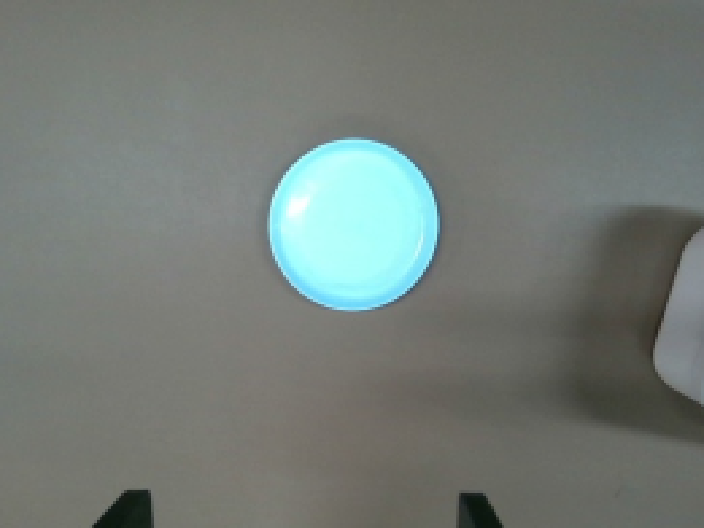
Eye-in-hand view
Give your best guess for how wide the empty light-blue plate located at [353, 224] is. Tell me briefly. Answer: roughly 185 mm
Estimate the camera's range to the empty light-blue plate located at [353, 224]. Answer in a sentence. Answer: Its depth is about 579 mm.
